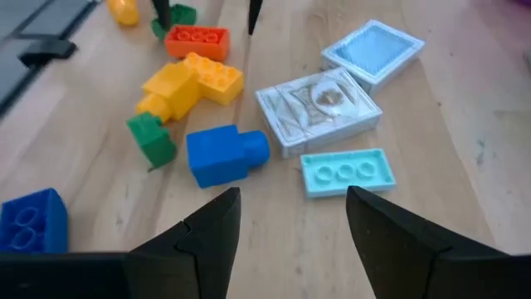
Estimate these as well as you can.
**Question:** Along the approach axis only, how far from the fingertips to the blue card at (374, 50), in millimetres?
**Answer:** About 193 millimetres.

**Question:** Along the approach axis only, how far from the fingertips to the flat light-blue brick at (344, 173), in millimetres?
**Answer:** About 87 millimetres.

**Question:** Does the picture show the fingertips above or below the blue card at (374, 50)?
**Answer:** Below.

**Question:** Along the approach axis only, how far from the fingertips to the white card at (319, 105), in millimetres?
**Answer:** About 133 millimetres.

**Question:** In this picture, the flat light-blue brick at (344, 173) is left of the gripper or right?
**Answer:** Right.

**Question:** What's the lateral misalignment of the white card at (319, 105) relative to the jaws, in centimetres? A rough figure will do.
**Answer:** 3 centimetres right.

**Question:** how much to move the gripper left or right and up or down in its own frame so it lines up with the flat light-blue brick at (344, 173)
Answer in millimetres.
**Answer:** 47 millimetres right / 31 millimetres down.

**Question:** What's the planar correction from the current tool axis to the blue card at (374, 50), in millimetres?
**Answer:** 97 millimetres right / 55 millimetres up.

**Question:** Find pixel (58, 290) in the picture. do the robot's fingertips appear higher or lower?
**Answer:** Higher.

